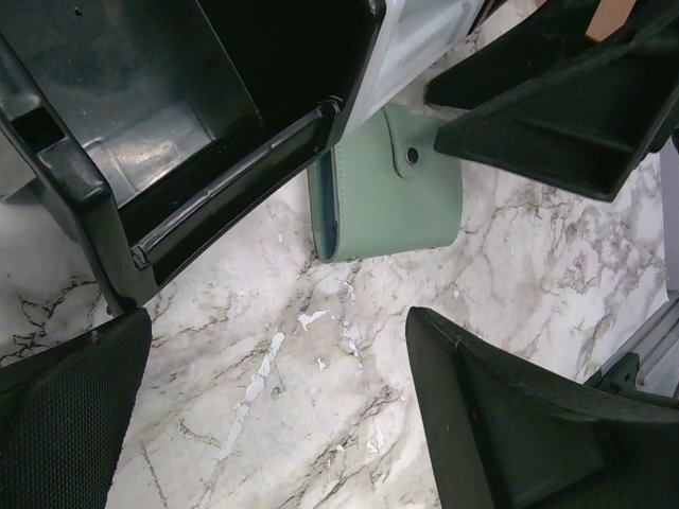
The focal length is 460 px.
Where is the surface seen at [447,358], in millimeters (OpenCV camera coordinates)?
(26, 25, 113)

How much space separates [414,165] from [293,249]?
0.086 meters

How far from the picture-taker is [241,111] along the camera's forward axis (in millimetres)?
195

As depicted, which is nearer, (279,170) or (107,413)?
(107,413)

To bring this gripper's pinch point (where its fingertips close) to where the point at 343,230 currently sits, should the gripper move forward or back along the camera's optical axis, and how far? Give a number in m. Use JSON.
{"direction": "forward", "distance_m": 0.076}

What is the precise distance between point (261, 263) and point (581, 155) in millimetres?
154

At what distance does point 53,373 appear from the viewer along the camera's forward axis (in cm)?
8.5

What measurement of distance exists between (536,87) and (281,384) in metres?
0.176

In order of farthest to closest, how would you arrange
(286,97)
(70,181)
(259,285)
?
(259,285), (286,97), (70,181)

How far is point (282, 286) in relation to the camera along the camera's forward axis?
223 millimetres

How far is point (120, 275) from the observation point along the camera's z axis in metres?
0.113

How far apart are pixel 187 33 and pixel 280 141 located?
0.074 meters

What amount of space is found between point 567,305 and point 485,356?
15.41 inches

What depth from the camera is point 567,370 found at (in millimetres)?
451

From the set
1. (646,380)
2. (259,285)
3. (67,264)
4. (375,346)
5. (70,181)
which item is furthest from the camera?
(646,380)

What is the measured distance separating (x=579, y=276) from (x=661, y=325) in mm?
270

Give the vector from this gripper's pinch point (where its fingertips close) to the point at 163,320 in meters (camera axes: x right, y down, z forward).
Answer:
(-0.052, 0.007, 0.034)

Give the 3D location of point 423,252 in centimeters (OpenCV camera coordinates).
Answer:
(5.3, -0.1, 29.8)

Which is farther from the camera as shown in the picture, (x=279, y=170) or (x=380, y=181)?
(x=380, y=181)

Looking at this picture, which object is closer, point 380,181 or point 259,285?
point 259,285

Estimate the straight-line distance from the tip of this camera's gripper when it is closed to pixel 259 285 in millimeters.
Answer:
68

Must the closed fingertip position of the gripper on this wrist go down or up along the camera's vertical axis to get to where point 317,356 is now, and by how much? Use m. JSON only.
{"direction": "down", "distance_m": 0.033}

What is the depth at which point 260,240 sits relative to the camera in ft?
0.700

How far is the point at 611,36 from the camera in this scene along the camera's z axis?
0.635 ft

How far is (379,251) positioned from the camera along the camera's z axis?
0.250m

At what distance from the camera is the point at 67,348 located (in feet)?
0.327

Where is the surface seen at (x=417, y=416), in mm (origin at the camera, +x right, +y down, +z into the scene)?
(49, 103, 296)
